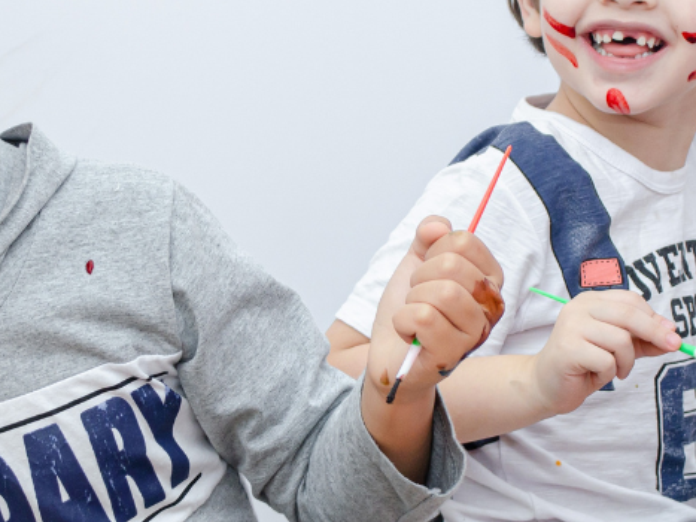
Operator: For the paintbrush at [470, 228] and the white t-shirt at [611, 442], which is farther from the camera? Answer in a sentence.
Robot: The white t-shirt sits farther back.
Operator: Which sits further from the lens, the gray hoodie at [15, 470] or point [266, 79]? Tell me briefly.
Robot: point [266, 79]
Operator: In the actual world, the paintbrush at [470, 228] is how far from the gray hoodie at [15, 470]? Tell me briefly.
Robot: Close to 30.9 cm.
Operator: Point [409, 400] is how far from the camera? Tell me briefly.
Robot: Around 110.2 cm.
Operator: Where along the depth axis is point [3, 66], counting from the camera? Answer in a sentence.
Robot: The camera is 176.5 cm from point [3, 66].
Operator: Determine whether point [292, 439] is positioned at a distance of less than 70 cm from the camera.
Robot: no
